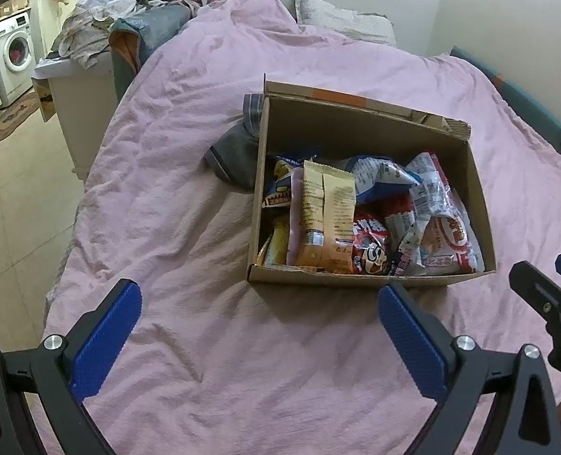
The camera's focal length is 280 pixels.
distance camera to the dark grey garment seen at 236,153: 0.381 m
depth reading for the tan bag seen at 325,211: 0.256 m
farther from lens, the clothes-piled cabinet seen at 89,71 or the open cardboard box seen at 479,189: the clothes-piled cabinet
nearer item, the point at 195,7 vs the point at 291,268: the point at 291,268
depth difference (the point at 471,316 farther than the point at 182,424): 0.111 m
the point at 179,121 camera depth: 0.429 m
the point at 196,252 depth: 0.307 m
